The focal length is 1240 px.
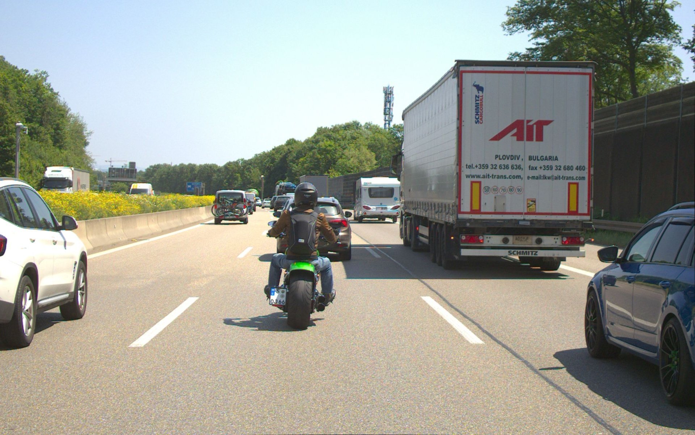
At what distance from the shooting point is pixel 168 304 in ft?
57.0

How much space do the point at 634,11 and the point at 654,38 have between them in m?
3.17

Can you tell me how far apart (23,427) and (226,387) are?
81.8 inches

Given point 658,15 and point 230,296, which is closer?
point 230,296

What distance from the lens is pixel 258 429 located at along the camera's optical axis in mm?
8115

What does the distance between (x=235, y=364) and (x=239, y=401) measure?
194cm

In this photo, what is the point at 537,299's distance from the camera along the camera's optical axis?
732 inches

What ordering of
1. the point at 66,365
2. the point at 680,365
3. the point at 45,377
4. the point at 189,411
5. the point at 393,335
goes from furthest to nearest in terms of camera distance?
the point at 393,335, the point at 66,365, the point at 45,377, the point at 680,365, the point at 189,411

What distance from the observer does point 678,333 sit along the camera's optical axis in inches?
361

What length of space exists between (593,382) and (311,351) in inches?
122

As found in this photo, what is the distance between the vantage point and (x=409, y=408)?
9021mm

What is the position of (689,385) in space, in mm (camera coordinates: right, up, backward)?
(2451, -1218, -8839)

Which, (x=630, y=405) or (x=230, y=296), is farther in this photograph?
(x=230, y=296)

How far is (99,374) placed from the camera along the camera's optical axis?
1060cm

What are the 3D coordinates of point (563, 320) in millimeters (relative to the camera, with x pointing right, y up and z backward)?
(2725, -1334, -15473)

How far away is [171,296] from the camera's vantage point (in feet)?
61.6

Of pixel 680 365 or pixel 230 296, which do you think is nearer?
pixel 680 365

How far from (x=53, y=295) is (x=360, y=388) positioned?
14.4 ft

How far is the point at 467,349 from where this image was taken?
12350mm

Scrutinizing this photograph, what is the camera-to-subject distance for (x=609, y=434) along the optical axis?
811cm

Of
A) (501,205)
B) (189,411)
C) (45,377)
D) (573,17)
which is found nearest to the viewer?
(189,411)

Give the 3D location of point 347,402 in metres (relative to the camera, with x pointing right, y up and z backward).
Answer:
(0.02, -1.42, -9.35)

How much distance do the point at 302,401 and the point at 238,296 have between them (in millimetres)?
9647
